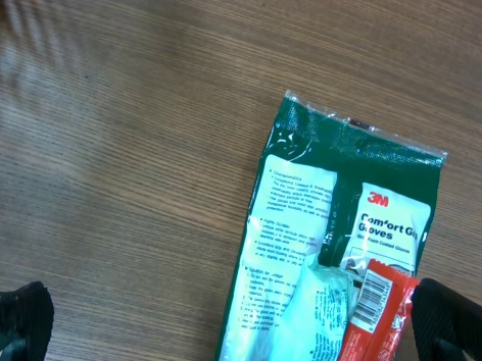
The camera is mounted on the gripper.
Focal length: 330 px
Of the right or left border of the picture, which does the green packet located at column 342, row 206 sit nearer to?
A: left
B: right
B

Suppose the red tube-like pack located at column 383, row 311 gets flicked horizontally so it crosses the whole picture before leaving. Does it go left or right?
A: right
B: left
B

